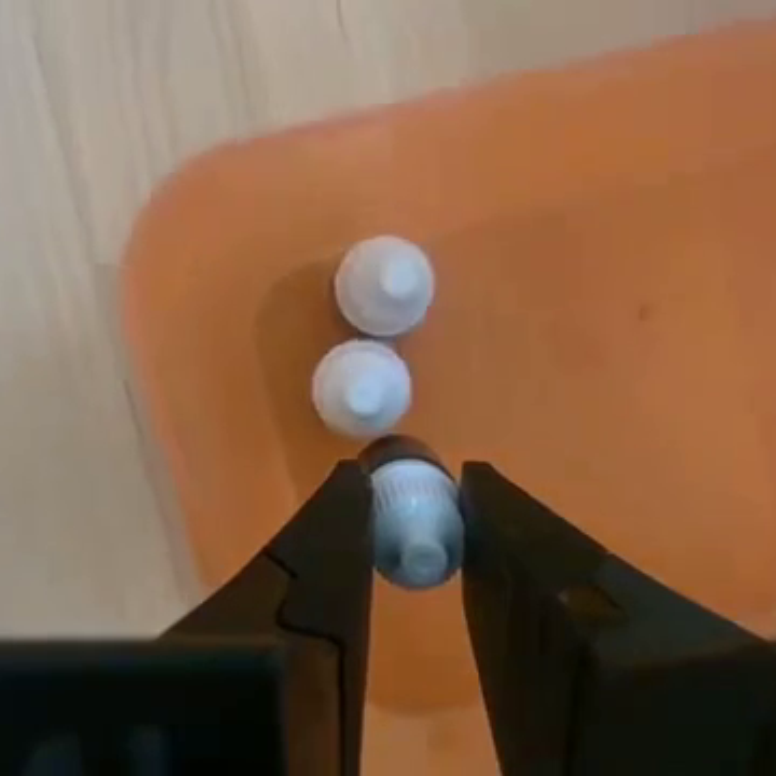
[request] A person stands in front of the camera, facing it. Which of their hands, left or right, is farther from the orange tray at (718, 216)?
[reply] right
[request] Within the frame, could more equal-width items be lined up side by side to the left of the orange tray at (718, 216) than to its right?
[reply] yes
